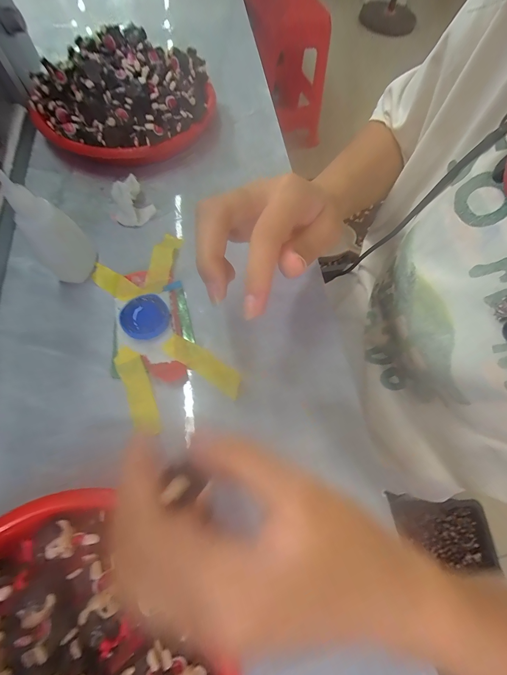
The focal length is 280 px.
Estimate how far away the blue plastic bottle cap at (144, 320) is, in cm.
23.2
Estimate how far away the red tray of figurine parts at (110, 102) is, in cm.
30.2
